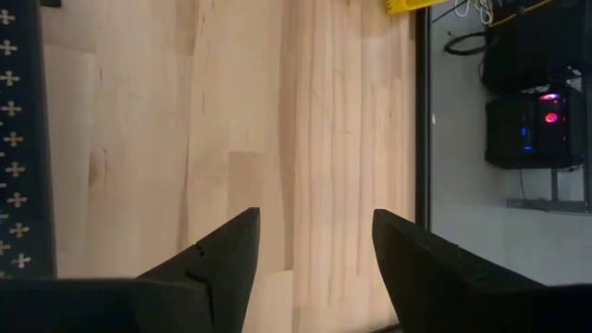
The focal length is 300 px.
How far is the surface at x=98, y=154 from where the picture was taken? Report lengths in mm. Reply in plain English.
The surface at x=98, y=154 sits 293 millimetres from the camera.
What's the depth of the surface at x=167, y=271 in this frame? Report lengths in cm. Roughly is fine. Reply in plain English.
From the viewpoint of this photo, the surface at x=167, y=271 is 6 centimetres away.
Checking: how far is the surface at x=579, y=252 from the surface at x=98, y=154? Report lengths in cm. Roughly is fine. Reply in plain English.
The surface at x=579, y=252 and the surface at x=98, y=154 are 415 centimetres apart.
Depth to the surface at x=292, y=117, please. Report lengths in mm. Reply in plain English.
The estimated depth of the surface at x=292, y=117 from the camera is 405 millimetres.
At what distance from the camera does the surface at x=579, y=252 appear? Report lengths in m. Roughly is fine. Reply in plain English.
In camera coordinates, the surface at x=579, y=252 has a depth of 2.97 metres.
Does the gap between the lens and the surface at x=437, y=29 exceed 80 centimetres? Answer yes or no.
Yes
